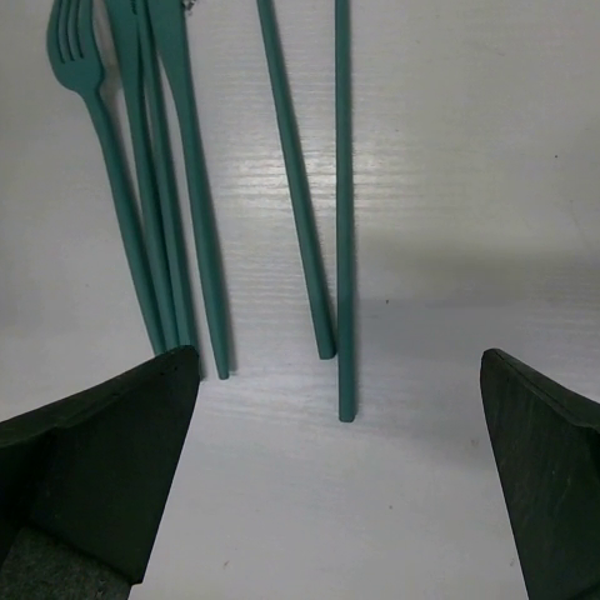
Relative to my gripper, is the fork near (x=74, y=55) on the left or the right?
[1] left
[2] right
1
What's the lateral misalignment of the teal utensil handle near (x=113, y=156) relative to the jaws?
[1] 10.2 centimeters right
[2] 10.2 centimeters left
2
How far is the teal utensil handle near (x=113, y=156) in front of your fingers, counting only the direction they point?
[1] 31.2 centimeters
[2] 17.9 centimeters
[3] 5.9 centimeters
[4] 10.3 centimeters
4
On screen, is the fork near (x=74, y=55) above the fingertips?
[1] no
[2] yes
2
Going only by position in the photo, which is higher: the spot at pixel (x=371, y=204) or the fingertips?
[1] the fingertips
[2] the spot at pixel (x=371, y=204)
2
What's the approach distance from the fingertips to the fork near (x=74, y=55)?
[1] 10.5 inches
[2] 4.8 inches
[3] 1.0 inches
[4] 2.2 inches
2
